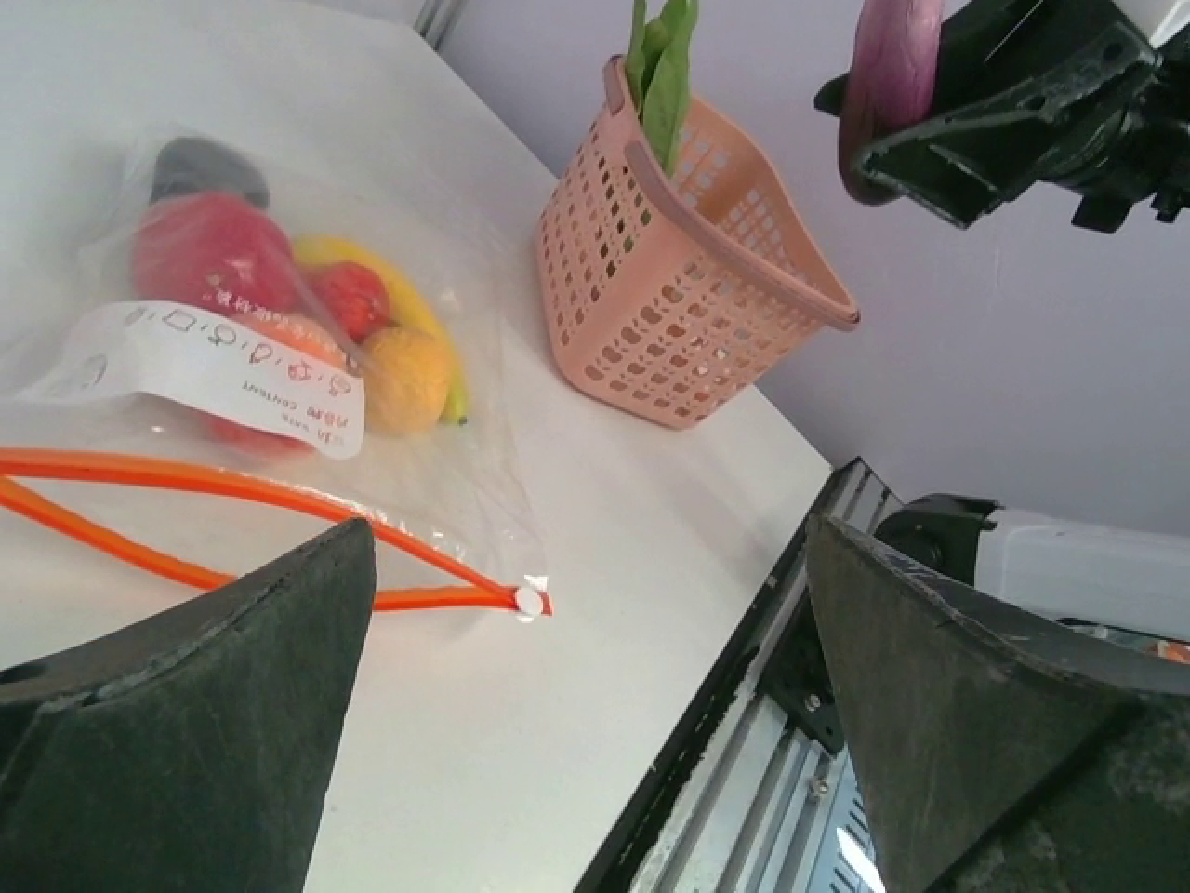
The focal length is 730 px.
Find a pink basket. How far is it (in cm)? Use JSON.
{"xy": [683, 283], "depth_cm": 48.2}
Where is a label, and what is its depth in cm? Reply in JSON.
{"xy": [183, 354], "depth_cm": 28.3}
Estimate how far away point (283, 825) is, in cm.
10.6
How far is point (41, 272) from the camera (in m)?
0.35
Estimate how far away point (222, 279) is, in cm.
32.0
